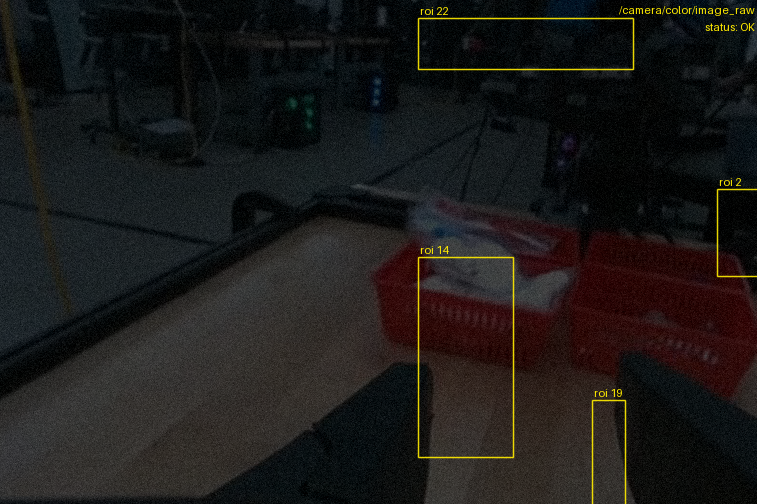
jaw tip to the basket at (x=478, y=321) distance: 37.9 cm
